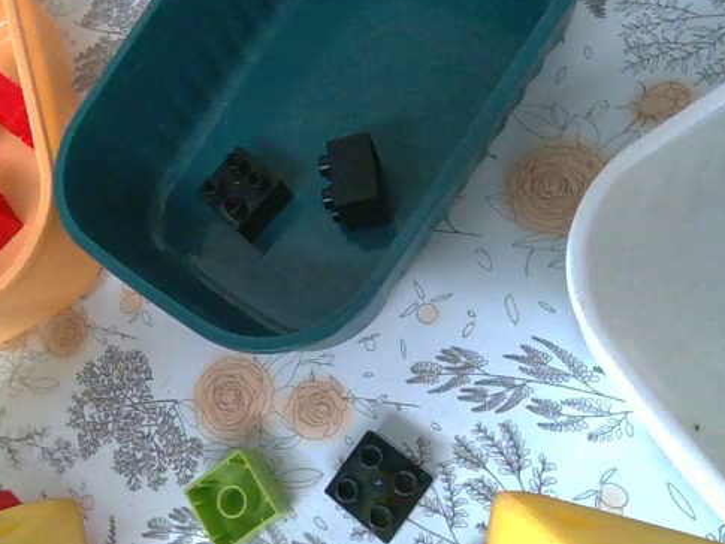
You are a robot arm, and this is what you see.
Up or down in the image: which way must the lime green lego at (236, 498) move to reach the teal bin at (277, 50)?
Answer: up
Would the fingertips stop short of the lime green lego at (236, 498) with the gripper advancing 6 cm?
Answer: yes
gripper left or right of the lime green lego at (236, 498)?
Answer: right
